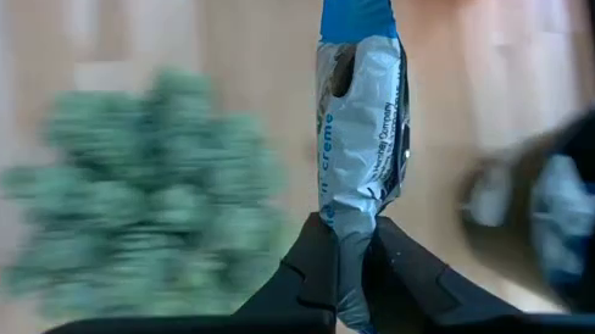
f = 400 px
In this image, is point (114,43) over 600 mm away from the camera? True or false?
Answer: False
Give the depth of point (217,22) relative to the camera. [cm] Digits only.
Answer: 31.8
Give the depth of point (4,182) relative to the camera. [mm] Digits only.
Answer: 192
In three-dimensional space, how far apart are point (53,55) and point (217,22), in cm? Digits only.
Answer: 12.1
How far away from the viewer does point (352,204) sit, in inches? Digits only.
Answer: 3.6
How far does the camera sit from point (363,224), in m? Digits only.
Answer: 0.091
